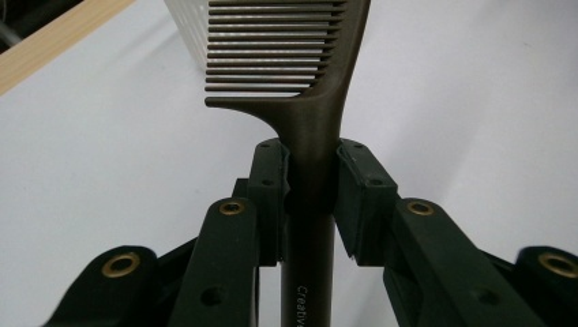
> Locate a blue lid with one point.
I can't answer that: there isn't a blue lid in the photo.
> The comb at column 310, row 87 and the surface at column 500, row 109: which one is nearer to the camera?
It's the comb at column 310, row 87.
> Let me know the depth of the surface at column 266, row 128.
Depth: 0.239 metres.
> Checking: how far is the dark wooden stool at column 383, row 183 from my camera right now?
This photo doesn't show any dark wooden stool.
